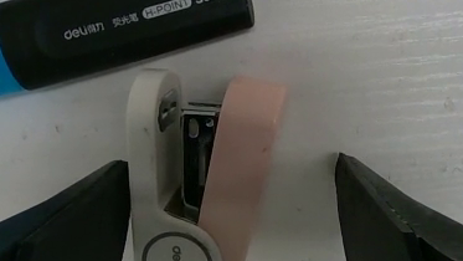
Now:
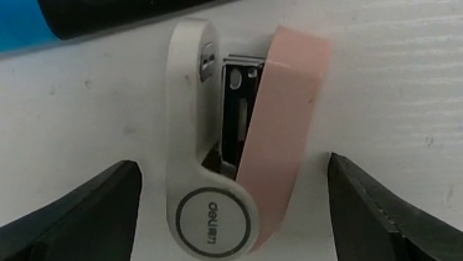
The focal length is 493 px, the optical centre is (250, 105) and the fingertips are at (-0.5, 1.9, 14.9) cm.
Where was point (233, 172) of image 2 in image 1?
[196, 215]
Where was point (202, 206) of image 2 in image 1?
[167, 250]
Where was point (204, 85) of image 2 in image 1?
[163, 134]
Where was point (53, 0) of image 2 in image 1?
[18, 54]
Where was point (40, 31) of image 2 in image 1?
[6, 82]
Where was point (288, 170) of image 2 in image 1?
[248, 213]
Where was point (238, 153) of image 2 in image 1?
[200, 197]
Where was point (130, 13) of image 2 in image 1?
[93, 64]
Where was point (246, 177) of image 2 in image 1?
[207, 221]
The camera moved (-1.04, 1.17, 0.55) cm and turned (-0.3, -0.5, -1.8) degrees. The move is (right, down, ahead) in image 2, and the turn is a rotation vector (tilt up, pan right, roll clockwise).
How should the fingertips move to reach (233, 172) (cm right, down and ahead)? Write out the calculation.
Same point in image 1: (196, 215)
Lens distortion: small
Without the rotation = (196, 215) rotated by (0.3, 0.5, 1.8) degrees = (197, 211)
Disparity in y = 211 - 172 = 39 px
Pixels from centre = 211 - 105 = 106 px
Depth = (focal length * move down - pixels from centre * move ahead) / disparity = (493 * 1.17 - 106 * 0.55) / 39 = (576.81 - 58.3) / 39 = 518.51 / 39 = 13.3 cm
Right of the camera = (x - centre x) * depth / focal length = (233 - 250) * 13.3 / 493 = -0.5 cm
Down from the camera = (y - centre y) * depth / focal length = (172 - 105) * 13.3 / 493 = 1.8 cm
From the fingertips = (right, down, depth) - fingertips = (-0.5, 1.8, 13.3) - (-0.5, 1.9, 14.9) = (0.0, -0.1, -1.6) cm
Between the fingers? maybe
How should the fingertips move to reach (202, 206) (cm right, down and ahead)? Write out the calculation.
Same point in image 1: (167, 250)
Lens distortion: small
Without the rotation = (167, 250) rotated by (0.3, 0.5, 1.8) degrees = (167, 244)
Disparity in y = 244 - 206 = 38 px
Pixels from centre = 244 - 105 = 139 px
Depth = (focal length * move down - pixels from centre * move ahead) / disparity = (493 * 1.17 - 139 * 0.55) / 38 = (576.81 - 76.45) / 38 = 500.36 / 38 = 13.2 cm
Right of the camera = (x - centre x) * depth / focal length = (202 - 250) * 13.2 / 493 = -1.3 cm
Down from the camera = (y - centre y) * depth / focal length = (206 - 105) * 13.2 / 493 = 2.7 cm
From the fingertips = (right, down, depth) - fingertips = (-1.3, 2.7, 13.2) - (-0.5, 1.9, 14.9) = (-0.8, 0.8, -1.7) cm
Between the fingers? yes
